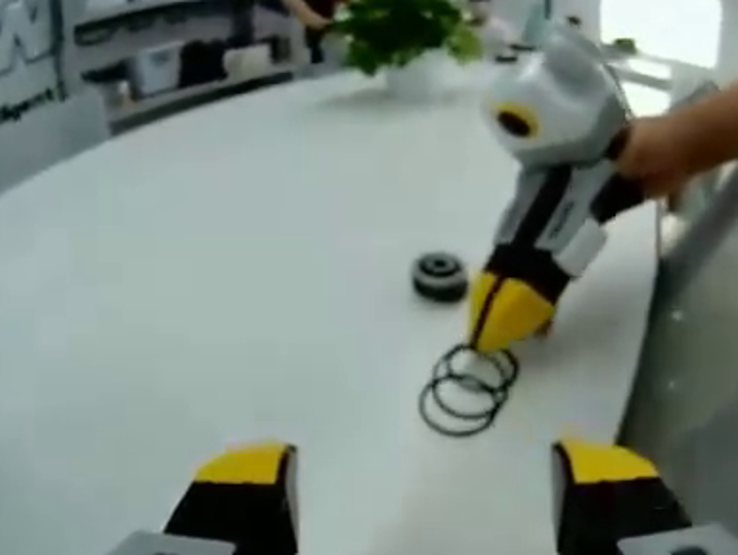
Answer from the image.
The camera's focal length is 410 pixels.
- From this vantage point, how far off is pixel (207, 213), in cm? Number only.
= 45.3
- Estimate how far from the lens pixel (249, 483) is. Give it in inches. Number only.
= 3.4
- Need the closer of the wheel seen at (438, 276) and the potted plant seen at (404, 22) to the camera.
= wheel
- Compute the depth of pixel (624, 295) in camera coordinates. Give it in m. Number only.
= 0.283
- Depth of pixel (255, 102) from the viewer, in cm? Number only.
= 104.0
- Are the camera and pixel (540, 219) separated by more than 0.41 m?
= no
